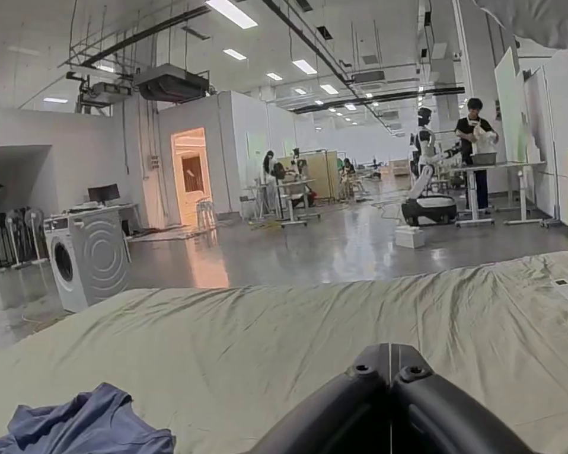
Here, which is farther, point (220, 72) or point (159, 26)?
point (220, 72)

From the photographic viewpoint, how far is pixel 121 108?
300.72 inches

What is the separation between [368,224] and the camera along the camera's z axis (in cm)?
495.5

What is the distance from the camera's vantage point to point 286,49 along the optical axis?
766.7 centimetres

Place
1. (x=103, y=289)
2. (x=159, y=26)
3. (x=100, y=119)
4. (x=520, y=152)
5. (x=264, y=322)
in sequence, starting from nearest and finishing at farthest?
(x=264, y=322)
(x=103, y=289)
(x=520, y=152)
(x=159, y=26)
(x=100, y=119)

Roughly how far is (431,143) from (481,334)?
3768 mm

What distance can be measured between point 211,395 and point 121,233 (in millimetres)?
2707

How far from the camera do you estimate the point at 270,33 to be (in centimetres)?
716.3

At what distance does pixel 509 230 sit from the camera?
3024 millimetres

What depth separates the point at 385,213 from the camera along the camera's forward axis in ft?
18.500

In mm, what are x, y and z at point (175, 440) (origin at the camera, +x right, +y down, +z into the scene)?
(-217, 367, 516)

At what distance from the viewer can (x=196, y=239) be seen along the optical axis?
20.572 feet

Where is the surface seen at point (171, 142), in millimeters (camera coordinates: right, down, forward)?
(-2853, -1965, 7979)

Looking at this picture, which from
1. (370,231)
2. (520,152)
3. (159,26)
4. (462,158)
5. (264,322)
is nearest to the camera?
(264,322)

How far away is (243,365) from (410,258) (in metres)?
2.467

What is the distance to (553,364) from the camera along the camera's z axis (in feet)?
1.439

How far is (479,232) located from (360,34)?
6676mm

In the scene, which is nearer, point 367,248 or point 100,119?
point 367,248

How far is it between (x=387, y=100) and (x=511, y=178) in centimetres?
363.4

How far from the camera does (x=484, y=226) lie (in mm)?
3425

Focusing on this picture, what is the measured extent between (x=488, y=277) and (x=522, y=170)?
333.4cm

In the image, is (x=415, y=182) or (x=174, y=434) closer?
(x=174, y=434)

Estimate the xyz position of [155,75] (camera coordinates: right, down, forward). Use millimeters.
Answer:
(-2895, -3030, 6490)
